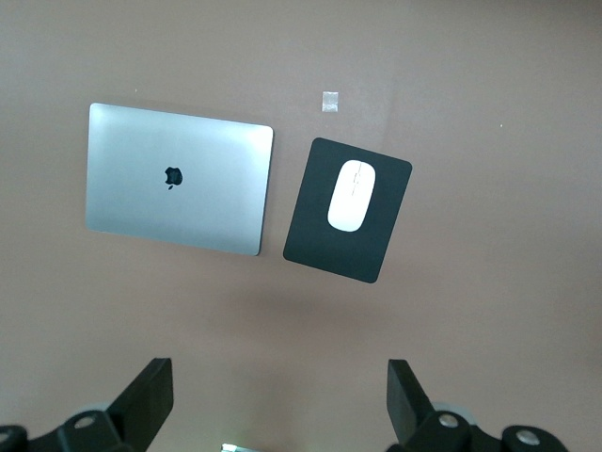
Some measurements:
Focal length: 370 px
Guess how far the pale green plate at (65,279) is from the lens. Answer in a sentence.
This photo doesn't show any pale green plate.

Give a pixel on a closed silver laptop, and its distance along the optical axis in millimetres.
(179,179), 587 millimetres

Find the white mouse and give the pixel.
(350,194)

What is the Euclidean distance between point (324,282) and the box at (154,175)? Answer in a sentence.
I don't see any box in this image.

